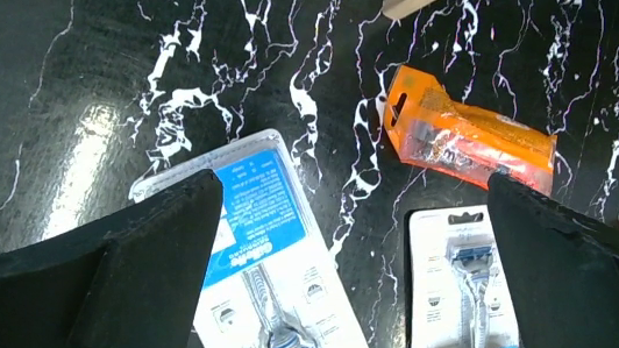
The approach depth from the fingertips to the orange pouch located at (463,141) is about 140 mm.
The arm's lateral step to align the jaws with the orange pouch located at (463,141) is 79 mm to the right.
